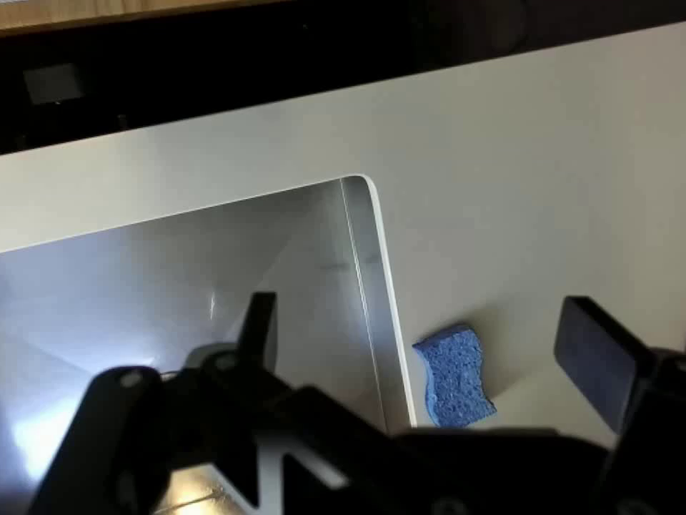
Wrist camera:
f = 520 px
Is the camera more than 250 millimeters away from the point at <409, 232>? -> yes
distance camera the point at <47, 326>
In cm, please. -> approx. 63.7 centimeters
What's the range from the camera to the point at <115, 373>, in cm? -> approx. 10.4 centimeters
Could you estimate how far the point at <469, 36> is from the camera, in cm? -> approx. 86.7 centimeters
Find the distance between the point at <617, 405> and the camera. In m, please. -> approx. 0.133 meters
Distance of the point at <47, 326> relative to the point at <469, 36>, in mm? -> approx. 762 millimeters
